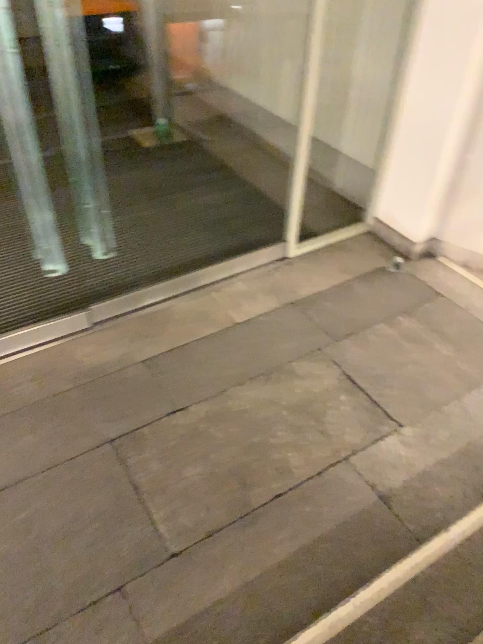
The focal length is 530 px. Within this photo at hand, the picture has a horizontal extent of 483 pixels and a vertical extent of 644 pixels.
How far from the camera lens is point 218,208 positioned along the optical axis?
3.68m

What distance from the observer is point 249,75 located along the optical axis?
4297 mm

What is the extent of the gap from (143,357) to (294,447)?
0.85m

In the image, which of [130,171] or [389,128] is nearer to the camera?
[389,128]

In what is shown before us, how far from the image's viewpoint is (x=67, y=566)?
1.78 metres

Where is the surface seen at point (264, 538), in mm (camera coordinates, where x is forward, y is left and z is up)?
(1874, -84, -789)

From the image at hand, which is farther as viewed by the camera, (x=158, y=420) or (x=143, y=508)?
(x=158, y=420)

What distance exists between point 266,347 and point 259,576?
112 centimetres

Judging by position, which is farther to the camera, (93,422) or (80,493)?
(93,422)

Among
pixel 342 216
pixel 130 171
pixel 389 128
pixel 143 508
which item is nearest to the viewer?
pixel 143 508

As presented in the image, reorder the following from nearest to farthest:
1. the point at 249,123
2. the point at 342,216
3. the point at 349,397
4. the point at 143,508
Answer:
the point at 143,508, the point at 349,397, the point at 342,216, the point at 249,123

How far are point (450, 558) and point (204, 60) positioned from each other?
4181mm

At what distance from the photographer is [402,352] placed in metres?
2.64

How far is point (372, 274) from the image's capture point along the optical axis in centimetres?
314

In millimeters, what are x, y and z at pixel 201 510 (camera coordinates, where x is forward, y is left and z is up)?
(1950, 144, -719)

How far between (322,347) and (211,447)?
31.7 inches

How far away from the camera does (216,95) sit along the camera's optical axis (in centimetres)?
477

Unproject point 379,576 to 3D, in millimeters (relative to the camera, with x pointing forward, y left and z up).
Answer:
(1653, -435, -813)

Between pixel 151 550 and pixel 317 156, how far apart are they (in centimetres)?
295

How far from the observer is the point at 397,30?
9.96 feet

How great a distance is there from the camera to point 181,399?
92.9 inches

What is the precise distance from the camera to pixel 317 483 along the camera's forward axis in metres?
2.05

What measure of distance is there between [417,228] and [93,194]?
77.3 inches
